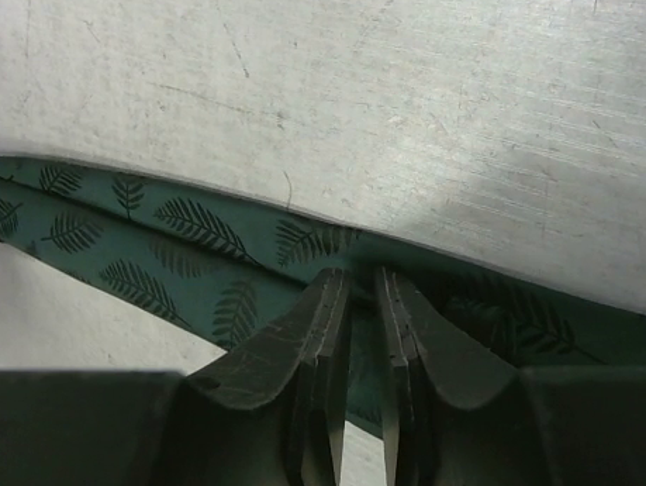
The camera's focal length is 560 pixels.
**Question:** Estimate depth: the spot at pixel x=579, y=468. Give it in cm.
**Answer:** 2.9 cm, roughly.

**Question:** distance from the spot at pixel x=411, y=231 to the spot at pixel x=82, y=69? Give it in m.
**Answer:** That's roughly 0.137 m.

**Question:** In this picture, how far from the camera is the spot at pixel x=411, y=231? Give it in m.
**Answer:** 0.144 m.

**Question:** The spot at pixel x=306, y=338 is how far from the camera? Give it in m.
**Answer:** About 0.095 m from the camera.

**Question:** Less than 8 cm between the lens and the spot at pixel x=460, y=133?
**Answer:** Nope

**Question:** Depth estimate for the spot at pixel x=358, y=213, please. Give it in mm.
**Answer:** 152 mm or so.

